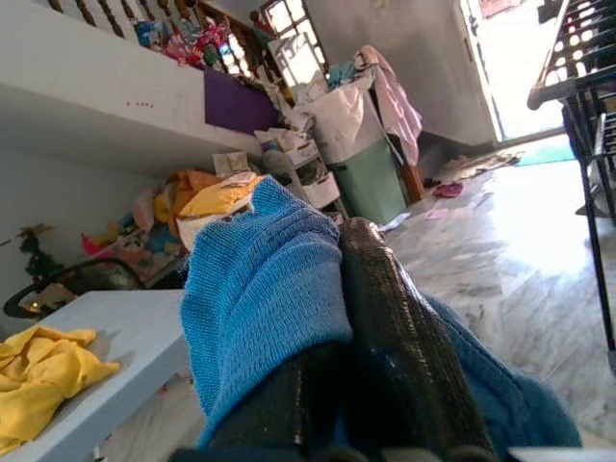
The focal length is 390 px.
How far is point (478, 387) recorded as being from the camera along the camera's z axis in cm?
8.5

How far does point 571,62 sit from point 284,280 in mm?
668

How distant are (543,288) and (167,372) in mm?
1312

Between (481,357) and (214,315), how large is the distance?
59 mm

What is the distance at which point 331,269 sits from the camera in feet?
0.240

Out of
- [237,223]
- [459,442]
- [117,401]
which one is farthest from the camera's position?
[117,401]

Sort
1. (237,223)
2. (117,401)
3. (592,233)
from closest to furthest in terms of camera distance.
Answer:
1. (237,223)
2. (117,401)
3. (592,233)

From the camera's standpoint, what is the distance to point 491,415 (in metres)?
0.084

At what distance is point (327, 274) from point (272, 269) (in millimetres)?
10

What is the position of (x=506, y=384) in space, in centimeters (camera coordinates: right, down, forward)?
(4.4, 3.5, 8.7)

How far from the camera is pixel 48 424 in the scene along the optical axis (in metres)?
0.537

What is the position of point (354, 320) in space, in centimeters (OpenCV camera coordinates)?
(0.8, 1.5, 6.4)

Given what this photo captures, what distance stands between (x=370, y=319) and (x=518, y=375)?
5.1cm

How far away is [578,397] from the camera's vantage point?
980 mm

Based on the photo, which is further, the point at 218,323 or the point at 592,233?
the point at 592,233

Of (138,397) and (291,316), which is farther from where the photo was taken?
(138,397)

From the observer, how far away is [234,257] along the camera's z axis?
0.076 meters

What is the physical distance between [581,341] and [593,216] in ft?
1.330

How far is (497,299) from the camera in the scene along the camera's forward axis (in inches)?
56.18

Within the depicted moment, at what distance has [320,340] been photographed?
5.9 centimetres

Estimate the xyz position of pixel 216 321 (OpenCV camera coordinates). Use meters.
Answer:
(-0.018, 0.019, 0.076)

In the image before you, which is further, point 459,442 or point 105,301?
point 105,301

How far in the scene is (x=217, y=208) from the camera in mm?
1711
